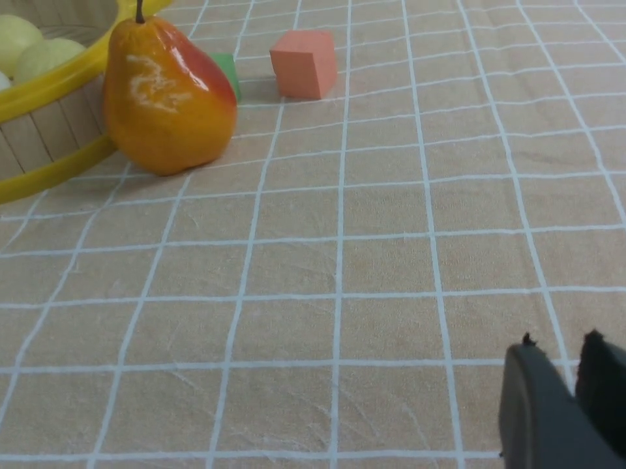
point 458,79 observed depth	43 cm
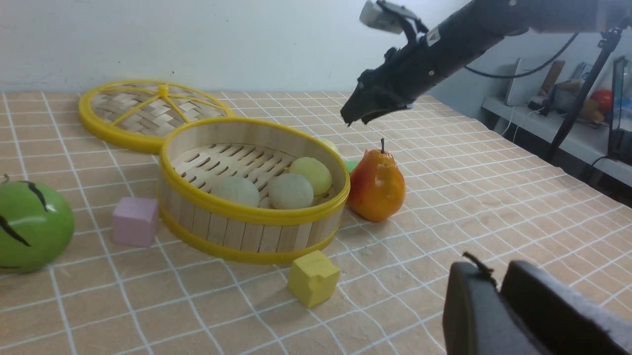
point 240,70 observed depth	87 cm
